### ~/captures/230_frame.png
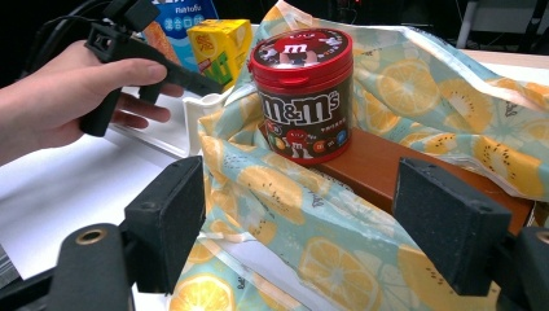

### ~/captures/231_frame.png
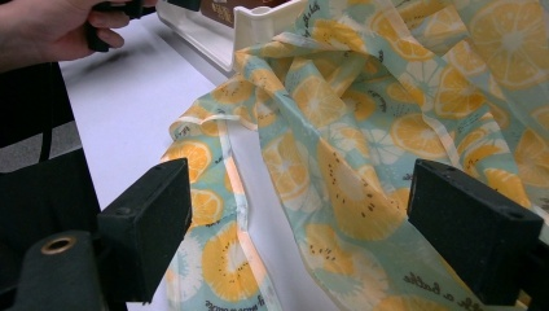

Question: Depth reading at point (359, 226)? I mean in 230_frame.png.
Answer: 13.4 cm

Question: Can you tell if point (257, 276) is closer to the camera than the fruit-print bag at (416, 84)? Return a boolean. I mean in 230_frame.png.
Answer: true

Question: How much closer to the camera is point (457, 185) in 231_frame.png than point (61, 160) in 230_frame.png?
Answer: 27.1 cm

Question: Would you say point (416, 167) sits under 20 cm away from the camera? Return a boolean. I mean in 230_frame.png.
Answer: true

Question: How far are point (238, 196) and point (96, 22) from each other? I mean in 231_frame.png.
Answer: 27.9 cm

